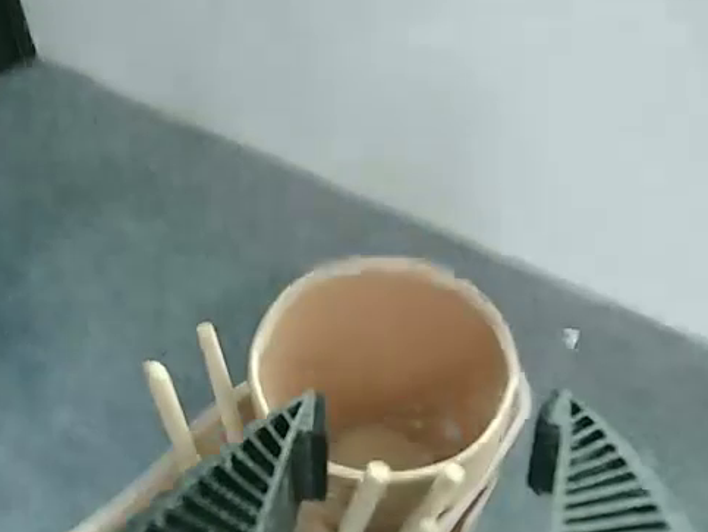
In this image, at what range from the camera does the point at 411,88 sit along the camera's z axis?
17.54 inches

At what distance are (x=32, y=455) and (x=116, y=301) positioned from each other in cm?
11.7

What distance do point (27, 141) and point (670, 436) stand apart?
54.3cm

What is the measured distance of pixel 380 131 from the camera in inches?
19.04

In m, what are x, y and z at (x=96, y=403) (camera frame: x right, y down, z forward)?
(-0.150, 0.081, 0.391)

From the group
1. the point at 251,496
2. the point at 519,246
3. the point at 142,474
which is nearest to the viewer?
the point at 251,496

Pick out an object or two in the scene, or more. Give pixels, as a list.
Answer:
- cup (383, 367)

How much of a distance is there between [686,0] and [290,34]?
26.0 centimetres

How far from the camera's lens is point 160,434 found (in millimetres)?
378

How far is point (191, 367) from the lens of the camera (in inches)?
16.26

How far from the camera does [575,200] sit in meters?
0.427

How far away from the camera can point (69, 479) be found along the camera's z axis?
35.7 cm

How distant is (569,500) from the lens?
0.300ft

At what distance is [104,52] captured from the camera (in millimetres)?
607

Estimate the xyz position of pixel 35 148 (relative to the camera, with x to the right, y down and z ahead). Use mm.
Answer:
(-266, -98, 568)

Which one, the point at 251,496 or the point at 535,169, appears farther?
the point at 535,169

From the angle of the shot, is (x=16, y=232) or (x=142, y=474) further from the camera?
(x=16, y=232)

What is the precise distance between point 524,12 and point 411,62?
0.085m
